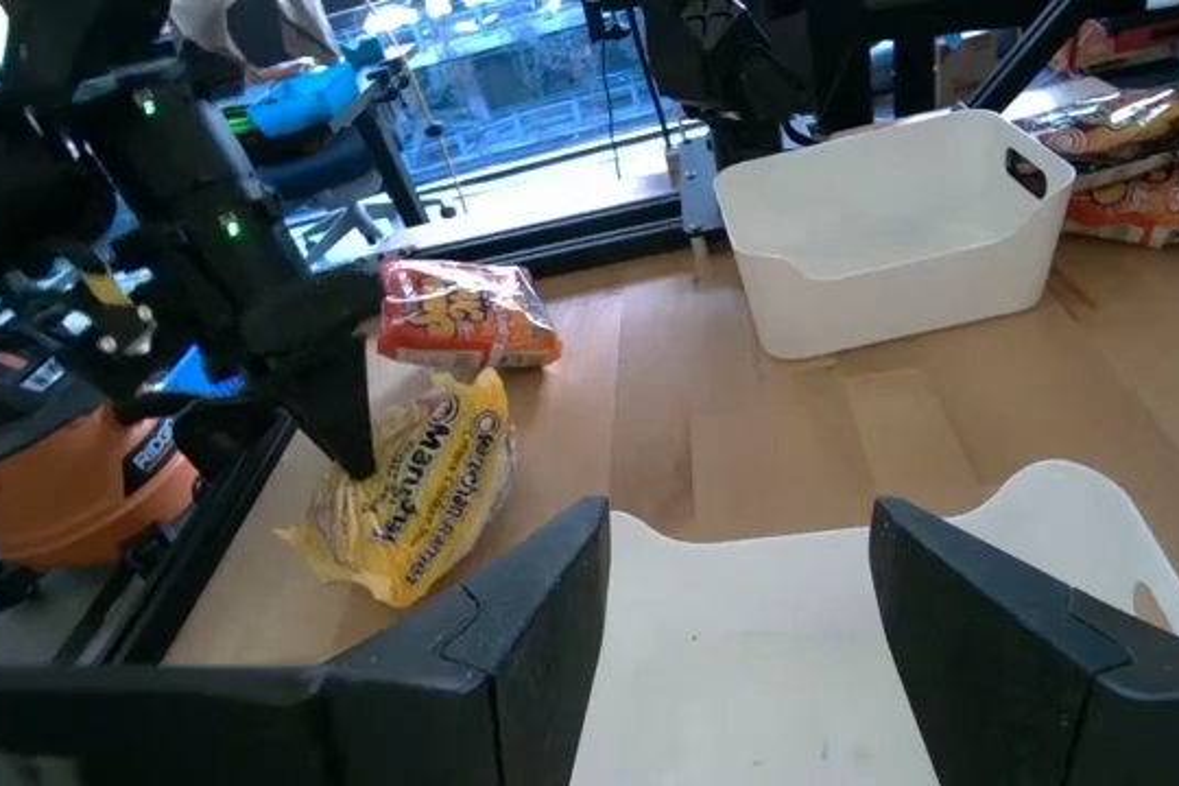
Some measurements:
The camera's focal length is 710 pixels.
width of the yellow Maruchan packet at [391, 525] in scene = 7 cm
